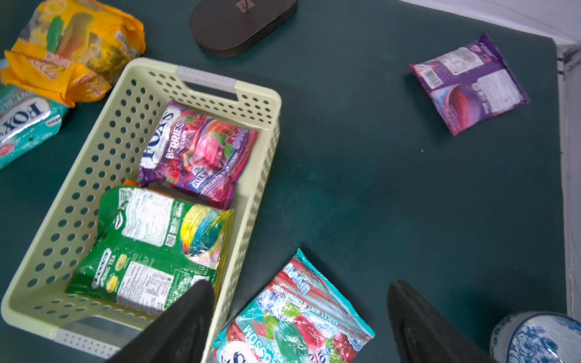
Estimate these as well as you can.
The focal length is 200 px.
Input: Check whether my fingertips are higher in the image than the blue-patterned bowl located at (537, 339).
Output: Yes
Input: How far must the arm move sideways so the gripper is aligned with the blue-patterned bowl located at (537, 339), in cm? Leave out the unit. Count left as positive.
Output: -26.6
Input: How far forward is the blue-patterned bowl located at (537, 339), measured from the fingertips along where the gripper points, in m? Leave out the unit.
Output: 0.066
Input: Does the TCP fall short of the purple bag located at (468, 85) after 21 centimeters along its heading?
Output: Yes
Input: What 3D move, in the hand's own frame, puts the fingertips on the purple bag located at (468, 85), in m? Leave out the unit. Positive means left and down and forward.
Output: (-0.286, -0.064, 0.312)
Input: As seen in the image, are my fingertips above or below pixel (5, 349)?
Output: Above
